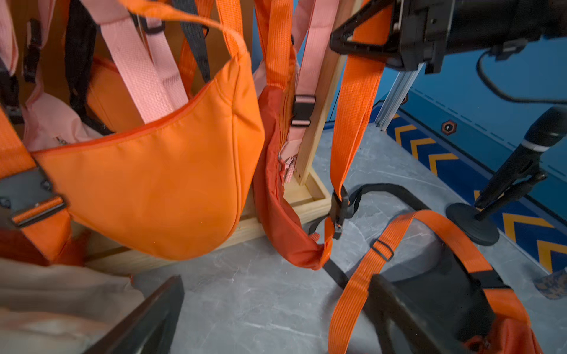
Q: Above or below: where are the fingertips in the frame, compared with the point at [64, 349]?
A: Above.
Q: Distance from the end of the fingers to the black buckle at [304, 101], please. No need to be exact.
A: 13 inches.
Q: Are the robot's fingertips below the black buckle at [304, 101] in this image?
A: Yes.
